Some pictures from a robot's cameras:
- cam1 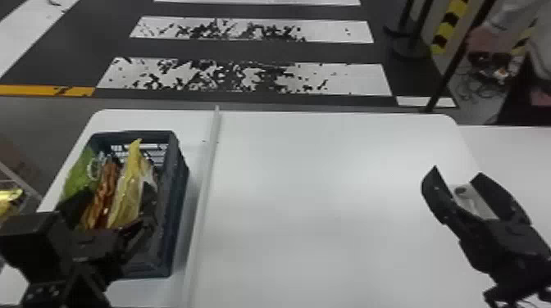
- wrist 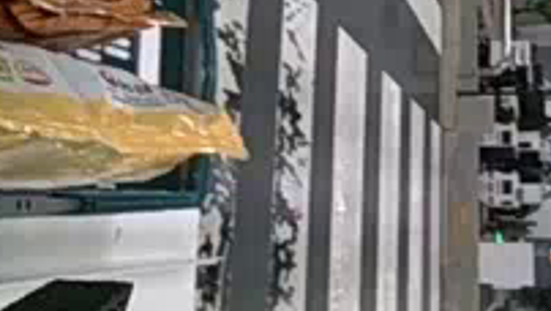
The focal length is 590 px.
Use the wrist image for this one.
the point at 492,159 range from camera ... 8.83 metres
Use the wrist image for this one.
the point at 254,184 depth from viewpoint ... 2.44 metres
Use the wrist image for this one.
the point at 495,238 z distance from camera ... 8.55 metres
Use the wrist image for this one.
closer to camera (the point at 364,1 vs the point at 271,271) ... the point at 271,271
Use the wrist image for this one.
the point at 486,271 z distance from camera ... 8.24 metres
